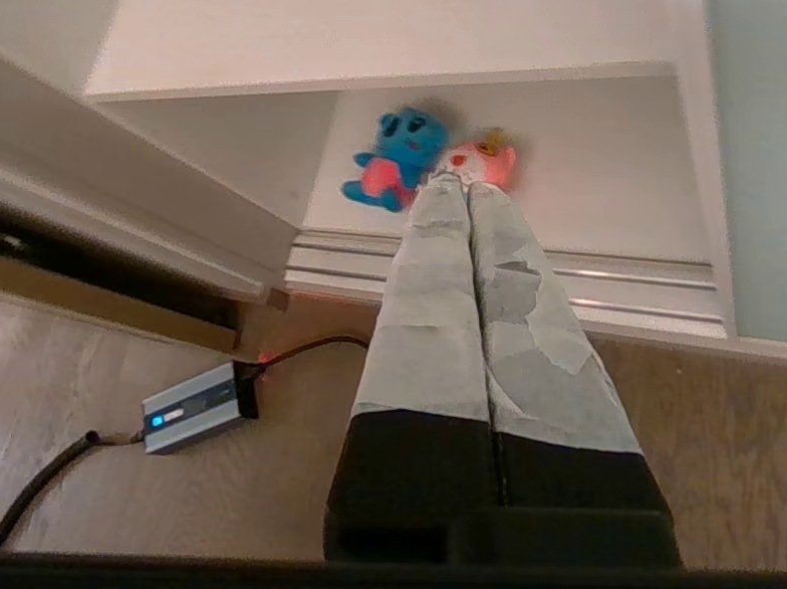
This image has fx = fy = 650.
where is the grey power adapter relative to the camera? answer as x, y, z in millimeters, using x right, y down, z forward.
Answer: [-368, 309, 1133]
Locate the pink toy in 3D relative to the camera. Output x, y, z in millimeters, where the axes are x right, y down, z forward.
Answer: [101, -101, 921]
